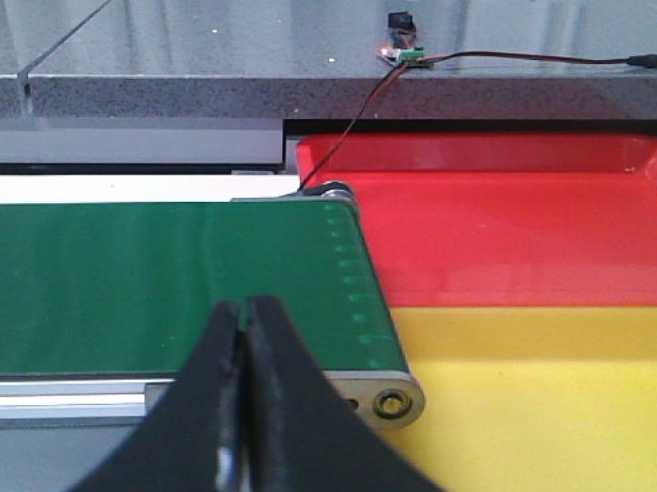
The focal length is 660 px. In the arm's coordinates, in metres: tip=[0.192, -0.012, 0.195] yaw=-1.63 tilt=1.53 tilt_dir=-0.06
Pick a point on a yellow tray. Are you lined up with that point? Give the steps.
Yellow tray: pixel (550, 409)
Where the gripper would land if it went straight down: below the image
Gap right in the image ≈ 0.144 m
Gap up in the image ≈ 0.170 m
Image right, in the arm's axes = (cos(yaw), sin(yaw)) = (cos(-1.63), sin(-1.63)) = (-0.059, -0.998)
Image up, in the arm's axes = (-sin(yaw), cos(yaw)) = (0.998, -0.059)
Move = gap right * image right + gap up * image up = 0.144 * (-0.059, -0.998) + 0.170 * (0.998, -0.059) = (0.161, -0.154) m
Goal = tip + move = (0.192, -0.012) + (0.161, -0.154) = (0.353, -0.166) m
Length of the move = sqrt(0.161^2 + (-0.154)^2) = 0.223 m
Lined up (within 0.02 m)? 0.223 >= 0.02, so no
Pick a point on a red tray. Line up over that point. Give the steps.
Red tray: pixel (479, 219)
Where the gripper would land if it went straight down: below the image
Gap right in the image ≈ 0.172 m
Gap up in the image ≈ 0.370 m
Image right, in the arm's axes = (cos(yaw), sin(yaw)) = (cos(-1.63), sin(-1.63)) = (-0.059, -0.998)
Image up, in the arm's axes = (-sin(yaw), cos(yaw)) = (0.998, -0.059)
Move = gap right * image right + gap up * image up = 0.172 * (-0.059, -0.998) + 0.370 * (0.998, -0.059) = (0.359, -0.193) m
Goal = tip + move = (0.192, -0.012) + (0.359, -0.193) = (0.551, -0.205) m
Length of the move = sqrt(0.359^2 + (-0.193)^2) = 0.408 m
Lined up to begin with (within 0.02 m)? 0.408 >= 0.02, so no
